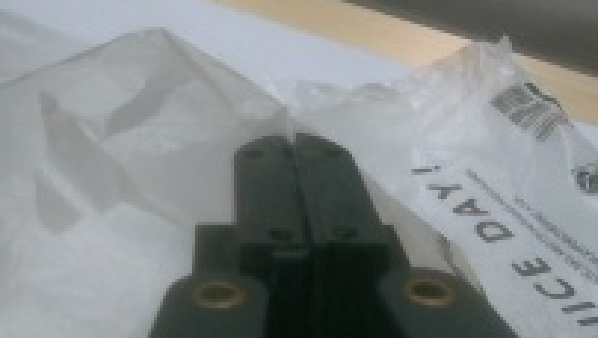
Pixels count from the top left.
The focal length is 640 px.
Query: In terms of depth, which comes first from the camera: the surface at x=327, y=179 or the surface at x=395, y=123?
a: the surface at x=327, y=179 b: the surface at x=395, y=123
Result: a
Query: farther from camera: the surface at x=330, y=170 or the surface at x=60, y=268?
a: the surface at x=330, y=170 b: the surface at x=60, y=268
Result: b
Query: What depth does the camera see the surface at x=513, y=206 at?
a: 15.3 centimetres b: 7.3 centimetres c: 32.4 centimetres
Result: c
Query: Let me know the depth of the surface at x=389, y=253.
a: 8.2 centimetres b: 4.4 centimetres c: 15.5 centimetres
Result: a
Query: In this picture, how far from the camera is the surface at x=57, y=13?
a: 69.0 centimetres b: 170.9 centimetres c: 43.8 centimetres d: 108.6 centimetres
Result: c
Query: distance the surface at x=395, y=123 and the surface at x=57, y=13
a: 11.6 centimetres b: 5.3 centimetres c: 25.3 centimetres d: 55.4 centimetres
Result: c
